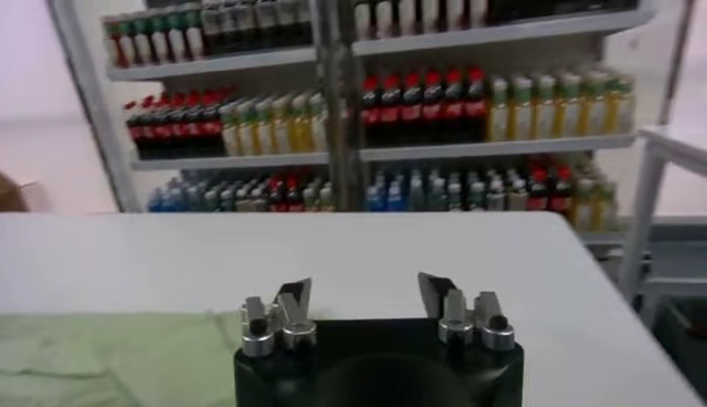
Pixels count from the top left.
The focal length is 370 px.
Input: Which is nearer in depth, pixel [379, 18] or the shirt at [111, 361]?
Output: shirt at [111, 361]
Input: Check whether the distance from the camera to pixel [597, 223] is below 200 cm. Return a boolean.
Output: true
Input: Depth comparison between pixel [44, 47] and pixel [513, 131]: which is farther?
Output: pixel [44, 47]
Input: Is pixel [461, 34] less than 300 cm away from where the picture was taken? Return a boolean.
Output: true
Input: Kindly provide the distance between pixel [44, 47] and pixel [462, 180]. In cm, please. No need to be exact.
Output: 242
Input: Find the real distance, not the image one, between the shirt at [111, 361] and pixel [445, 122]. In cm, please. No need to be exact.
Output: 114
